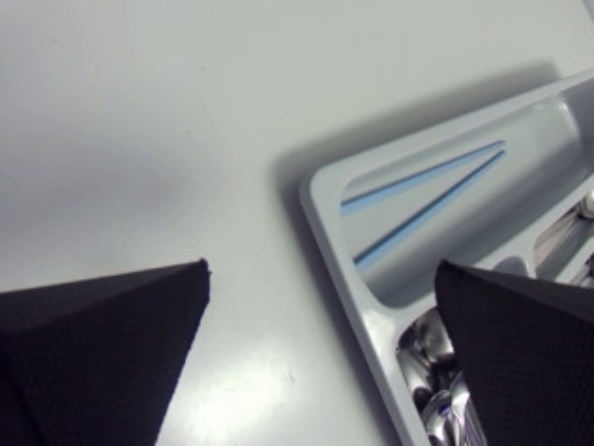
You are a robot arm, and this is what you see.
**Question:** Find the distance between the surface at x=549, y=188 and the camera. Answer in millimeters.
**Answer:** 313 mm

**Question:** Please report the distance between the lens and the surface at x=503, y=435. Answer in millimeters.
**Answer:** 71 mm

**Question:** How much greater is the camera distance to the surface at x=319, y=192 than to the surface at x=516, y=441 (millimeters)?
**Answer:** 138 mm

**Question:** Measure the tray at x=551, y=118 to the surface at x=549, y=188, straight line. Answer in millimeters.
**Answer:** 96 mm

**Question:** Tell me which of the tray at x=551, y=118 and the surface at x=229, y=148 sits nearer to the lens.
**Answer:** the surface at x=229, y=148

